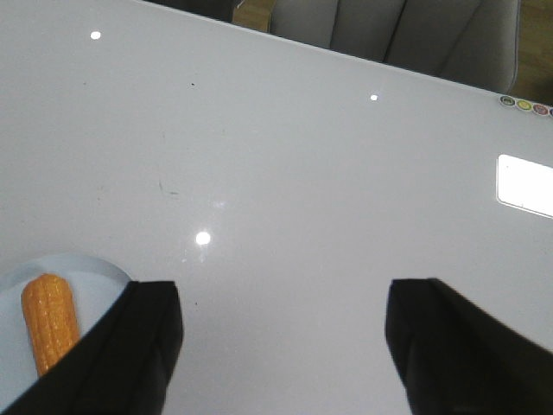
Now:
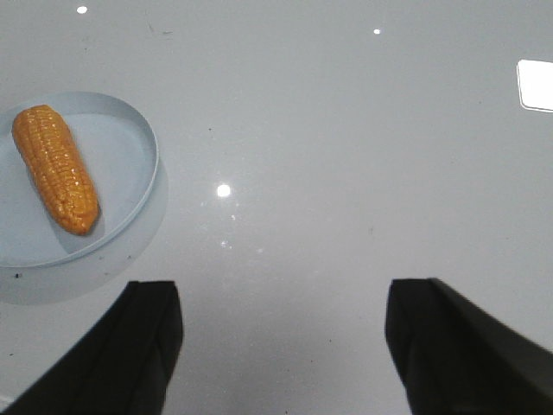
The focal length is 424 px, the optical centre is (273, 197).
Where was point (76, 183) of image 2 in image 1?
hidden
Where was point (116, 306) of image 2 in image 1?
on the gripper
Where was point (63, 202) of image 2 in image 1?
hidden
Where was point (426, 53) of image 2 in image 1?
[394, 252]
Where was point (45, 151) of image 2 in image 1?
[49, 329]
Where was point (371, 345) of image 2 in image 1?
out of view
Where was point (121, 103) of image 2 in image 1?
[123, 271]
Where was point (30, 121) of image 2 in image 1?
[40, 295]
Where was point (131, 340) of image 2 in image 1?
on the gripper
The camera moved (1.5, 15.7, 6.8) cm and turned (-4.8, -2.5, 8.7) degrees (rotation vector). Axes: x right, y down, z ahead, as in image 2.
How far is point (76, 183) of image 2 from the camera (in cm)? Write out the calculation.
In image 1: hidden, so can't triangulate
Depth ≈ 34.7 cm
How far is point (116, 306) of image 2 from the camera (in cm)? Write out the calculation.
In image 1: it moves with the camera, so can't triangulate
Depth ≈ 9.6 cm
